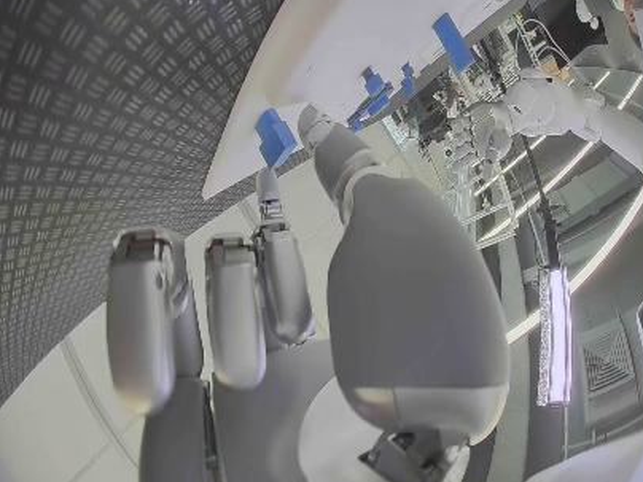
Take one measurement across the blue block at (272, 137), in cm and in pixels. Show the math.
Real size ~ 1.9 cm
Opposite edges: (260, 144), (288, 130)
Apparent size = sqrt((288 - 260)**2 + (144 - 130)**2) = 31 px
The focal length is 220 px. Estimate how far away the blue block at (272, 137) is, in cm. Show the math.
Distance = focal length * real size / apparent size = 220 * 1.9 / 31 = 13.5 cm
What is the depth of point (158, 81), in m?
0.06
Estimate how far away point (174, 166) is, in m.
0.11
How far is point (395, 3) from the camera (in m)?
0.08
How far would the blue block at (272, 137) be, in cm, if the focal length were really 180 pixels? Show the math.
Distance = focal length * real size / apparent size = 180 * 1.9 / 31 = 11.0 cm
